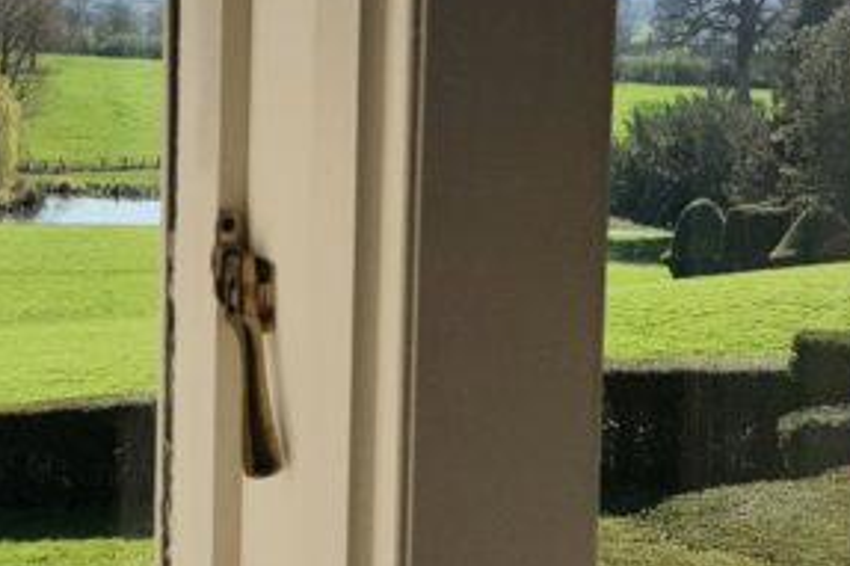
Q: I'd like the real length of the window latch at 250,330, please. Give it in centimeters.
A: 12 centimeters
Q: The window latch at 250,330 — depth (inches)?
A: 37 inches
